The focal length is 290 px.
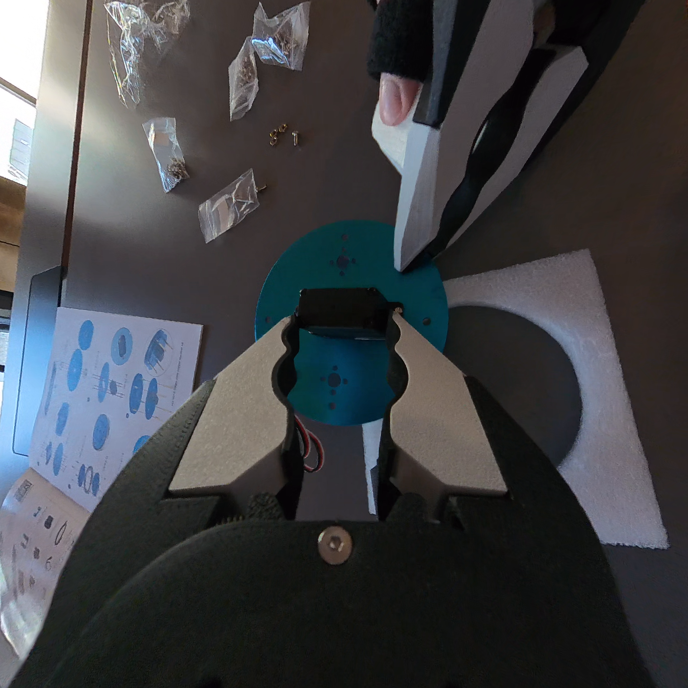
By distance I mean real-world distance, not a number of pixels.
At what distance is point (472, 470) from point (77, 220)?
533 mm

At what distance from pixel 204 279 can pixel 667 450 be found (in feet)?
1.020

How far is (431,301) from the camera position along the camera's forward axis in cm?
15.1

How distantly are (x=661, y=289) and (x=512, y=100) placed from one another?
0.102 meters

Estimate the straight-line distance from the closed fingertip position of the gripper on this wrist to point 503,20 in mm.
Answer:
117

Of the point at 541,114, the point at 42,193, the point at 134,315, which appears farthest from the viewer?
the point at 42,193

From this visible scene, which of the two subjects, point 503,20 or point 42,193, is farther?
point 42,193

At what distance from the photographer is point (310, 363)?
168 millimetres

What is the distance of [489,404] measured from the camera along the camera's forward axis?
3.27 inches

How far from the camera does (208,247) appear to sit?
260mm

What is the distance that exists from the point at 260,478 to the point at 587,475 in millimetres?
135

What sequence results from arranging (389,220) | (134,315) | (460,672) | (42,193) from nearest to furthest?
1. (460,672)
2. (389,220)
3. (134,315)
4. (42,193)

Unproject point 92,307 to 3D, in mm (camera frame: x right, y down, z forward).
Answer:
(-298, -43, 342)

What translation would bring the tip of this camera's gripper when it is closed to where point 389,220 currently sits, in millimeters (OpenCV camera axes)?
(30, -64, 32)

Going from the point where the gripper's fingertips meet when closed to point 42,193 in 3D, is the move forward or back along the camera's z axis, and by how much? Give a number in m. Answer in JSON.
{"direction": "forward", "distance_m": 0.295}

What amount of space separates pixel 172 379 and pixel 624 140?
340 mm

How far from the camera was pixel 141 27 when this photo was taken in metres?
0.308

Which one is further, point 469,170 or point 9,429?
point 9,429

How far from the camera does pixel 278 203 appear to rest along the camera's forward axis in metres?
0.227

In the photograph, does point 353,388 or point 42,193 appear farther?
point 42,193

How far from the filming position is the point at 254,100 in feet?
0.820

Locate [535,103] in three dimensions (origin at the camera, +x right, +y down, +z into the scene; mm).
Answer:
(76, -96, 115)

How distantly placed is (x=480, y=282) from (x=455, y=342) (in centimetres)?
3.4

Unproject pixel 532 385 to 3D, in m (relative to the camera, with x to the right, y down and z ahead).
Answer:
(0.093, 0.021, 0.142)

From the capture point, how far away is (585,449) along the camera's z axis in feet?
0.405

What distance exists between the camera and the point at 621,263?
13.2cm

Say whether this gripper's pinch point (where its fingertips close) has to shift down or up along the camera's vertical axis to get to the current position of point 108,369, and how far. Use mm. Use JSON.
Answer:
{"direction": "down", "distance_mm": 42}
